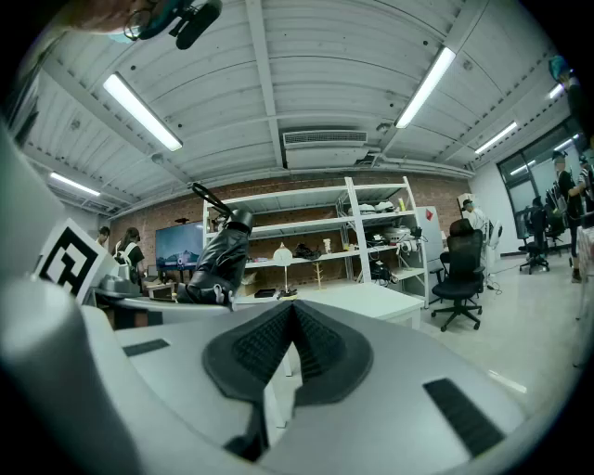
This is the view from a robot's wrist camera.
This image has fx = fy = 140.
Where in the image do you see a wall screen, and how far from the camera (in feet)?
<179, 249>, 5.7 ft
